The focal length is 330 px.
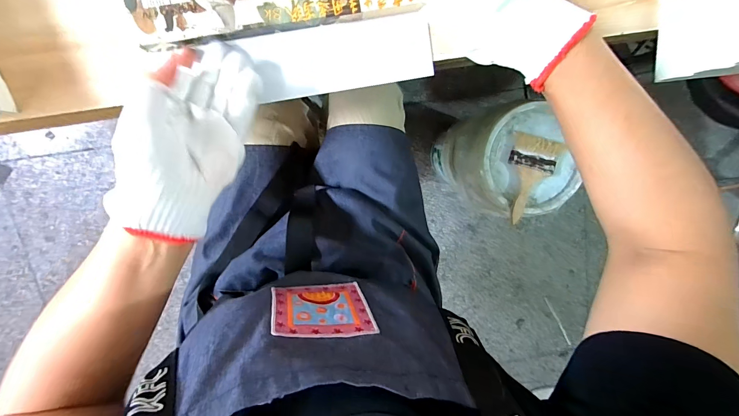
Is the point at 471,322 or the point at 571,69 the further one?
the point at 471,322

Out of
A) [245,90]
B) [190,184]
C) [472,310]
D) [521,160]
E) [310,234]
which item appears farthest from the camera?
[472,310]

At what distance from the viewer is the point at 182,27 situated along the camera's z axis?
28.9 centimetres

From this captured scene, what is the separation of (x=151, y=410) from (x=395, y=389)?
144 millimetres

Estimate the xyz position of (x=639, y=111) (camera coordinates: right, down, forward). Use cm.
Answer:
(20.0, -7.1, 24.6)

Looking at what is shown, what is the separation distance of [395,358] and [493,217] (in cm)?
107.4

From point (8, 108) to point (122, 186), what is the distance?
0.600ft

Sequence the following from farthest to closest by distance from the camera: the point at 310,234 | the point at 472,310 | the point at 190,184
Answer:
the point at 472,310
the point at 310,234
the point at 190,184

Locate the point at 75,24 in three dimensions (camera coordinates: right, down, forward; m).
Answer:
(-0.254, -0.159, 0.287)

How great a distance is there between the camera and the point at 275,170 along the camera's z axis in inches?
19.07

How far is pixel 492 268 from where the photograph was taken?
4.147ft

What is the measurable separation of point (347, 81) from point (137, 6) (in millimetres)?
189

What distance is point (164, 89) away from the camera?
23.0cm

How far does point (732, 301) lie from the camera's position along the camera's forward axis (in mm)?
241

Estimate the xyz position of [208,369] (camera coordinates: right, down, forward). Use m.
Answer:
(-0.103, 0.103, 0.212)

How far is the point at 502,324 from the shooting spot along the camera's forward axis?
131.0 cm

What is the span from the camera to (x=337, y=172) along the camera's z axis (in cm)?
51.2

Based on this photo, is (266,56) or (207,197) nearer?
(207,197)

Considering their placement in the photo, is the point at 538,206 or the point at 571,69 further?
the point at 538,206

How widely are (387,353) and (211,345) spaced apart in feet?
0.409

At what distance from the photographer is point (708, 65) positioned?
1.004 feet

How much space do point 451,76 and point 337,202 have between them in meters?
0.828

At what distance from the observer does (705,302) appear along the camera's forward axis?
244mm
